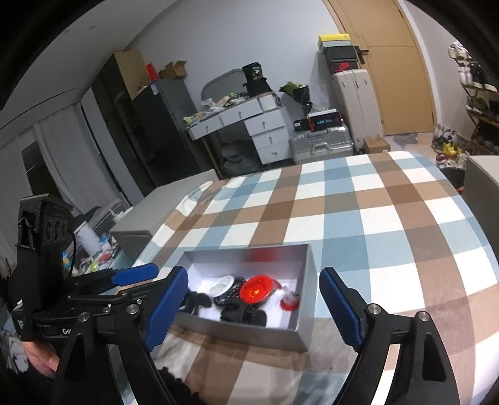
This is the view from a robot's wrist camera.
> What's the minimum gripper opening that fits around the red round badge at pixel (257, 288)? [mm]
Probably around 43 mm.
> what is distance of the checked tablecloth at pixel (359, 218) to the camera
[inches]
Approximately 10.9 in.
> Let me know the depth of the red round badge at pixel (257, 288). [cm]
21.2 cm, roughly.
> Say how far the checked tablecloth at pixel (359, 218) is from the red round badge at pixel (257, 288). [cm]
19.3 cm
